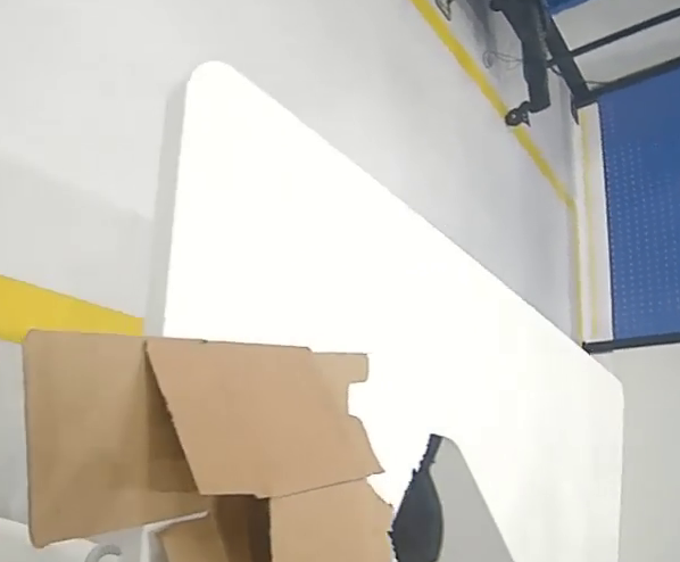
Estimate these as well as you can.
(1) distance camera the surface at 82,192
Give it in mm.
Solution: I'd estimate 917 millimetres.
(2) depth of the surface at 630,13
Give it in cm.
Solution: Looks like 349.7 centimetres.
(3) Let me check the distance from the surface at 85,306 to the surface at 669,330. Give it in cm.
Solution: approx 332.0 centimetres
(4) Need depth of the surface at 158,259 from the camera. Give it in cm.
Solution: Around 24.3 centimetres.
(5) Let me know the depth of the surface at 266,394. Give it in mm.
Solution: Estimated at 255 millimetres.
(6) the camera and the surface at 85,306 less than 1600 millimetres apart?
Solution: yes
